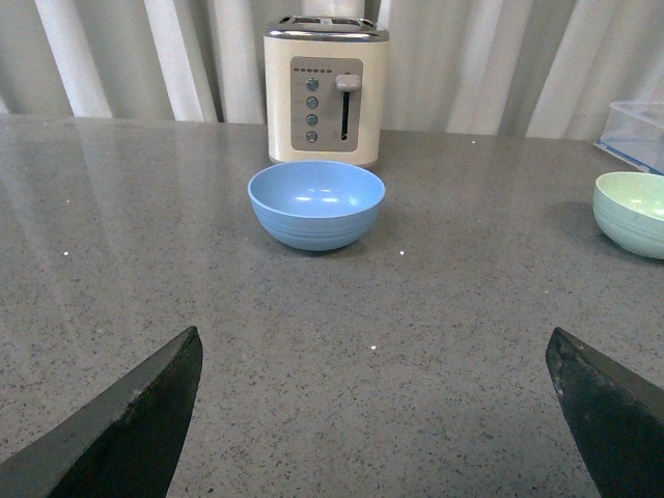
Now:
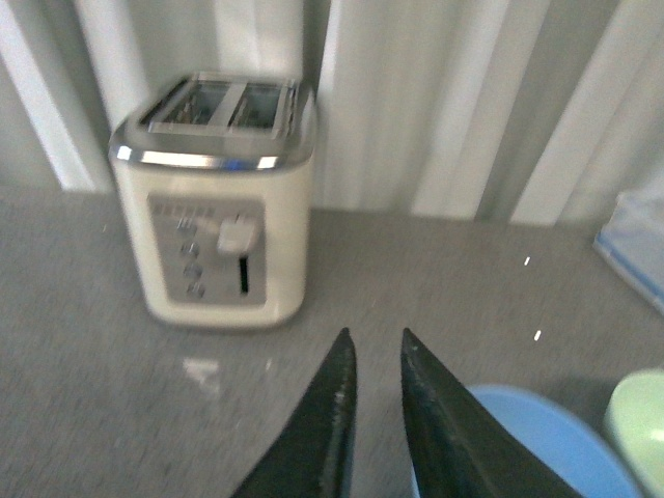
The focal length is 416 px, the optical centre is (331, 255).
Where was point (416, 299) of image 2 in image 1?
[457, 168]
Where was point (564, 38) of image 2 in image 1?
out of view
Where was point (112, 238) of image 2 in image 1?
[225, 142]
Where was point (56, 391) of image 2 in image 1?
[225, 199]
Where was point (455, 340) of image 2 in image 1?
[488, 185]
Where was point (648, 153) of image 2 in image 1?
[635, 71]
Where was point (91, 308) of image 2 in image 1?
[228, 170]
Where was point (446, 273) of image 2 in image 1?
[478, 158]
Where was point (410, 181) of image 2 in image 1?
[445, 102]
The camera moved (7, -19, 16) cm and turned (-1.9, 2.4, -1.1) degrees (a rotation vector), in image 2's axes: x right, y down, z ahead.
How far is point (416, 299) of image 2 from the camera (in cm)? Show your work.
In image 1: (457, 168)
Lens distortion: small
Without the rotation = (457, 168) rotated by (1.9, -2.4, 1.1) degrees = (441, 157)
Disparity in y = 157 - 299 = -142 px
Pixels from centre = 157 - 255 = -98 px
Depth = (focal length * move down - pixels from centre * move ahead) / disparity = (416 * (-19) - (-98) * 16) / (-142) = (-7904 - (-1568)) / (-142) = -6336 / (-142) = 44.6 cm
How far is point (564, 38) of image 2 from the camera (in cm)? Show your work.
In image 1: out of view, so can't triangulate
Depth by eye ~ 46.1 cm
